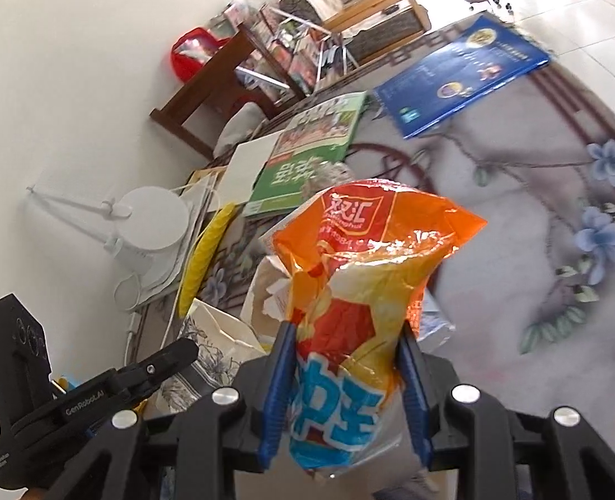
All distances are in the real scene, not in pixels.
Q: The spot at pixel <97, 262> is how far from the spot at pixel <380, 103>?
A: Around 25.9 in
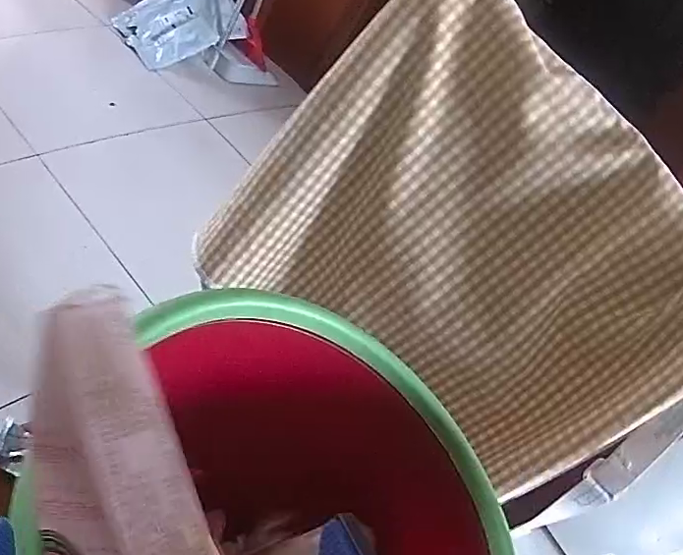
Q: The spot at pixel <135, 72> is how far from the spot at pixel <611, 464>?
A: Around 70.9 in
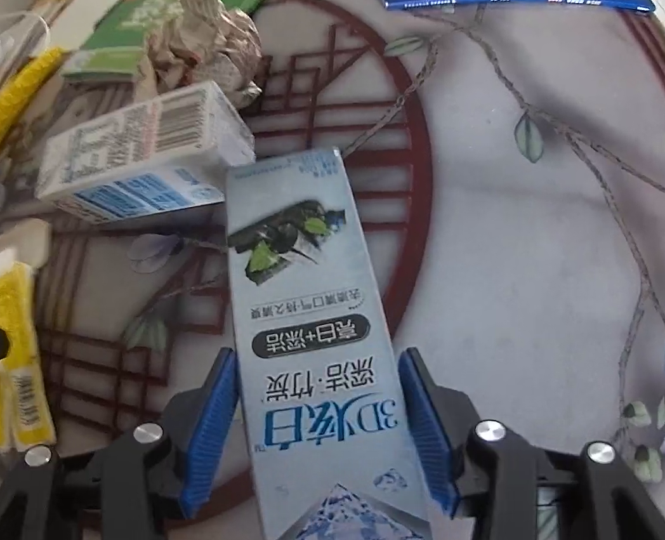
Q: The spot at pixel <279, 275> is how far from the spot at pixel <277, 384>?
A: Around 1.3 in
